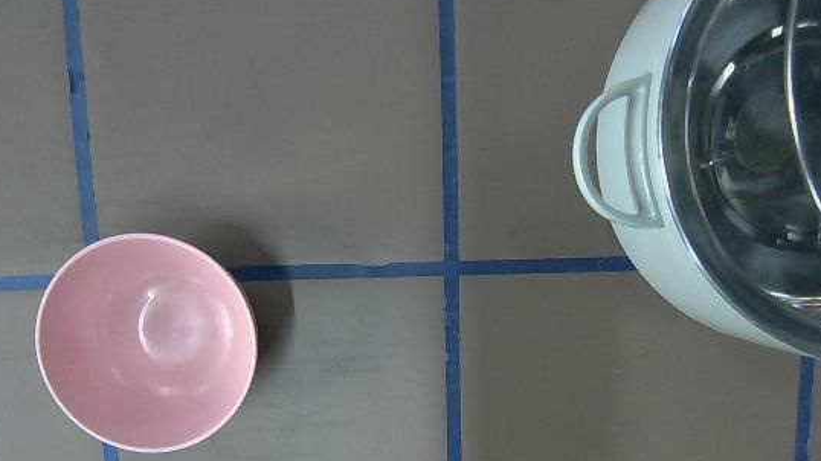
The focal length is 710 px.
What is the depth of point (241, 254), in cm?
47.3
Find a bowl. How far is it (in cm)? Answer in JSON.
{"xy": [147, 333], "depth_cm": 47.4}
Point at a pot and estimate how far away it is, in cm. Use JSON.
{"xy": [719, 119], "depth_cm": 40.9}
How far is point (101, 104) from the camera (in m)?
0.460
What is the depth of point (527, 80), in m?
0.453
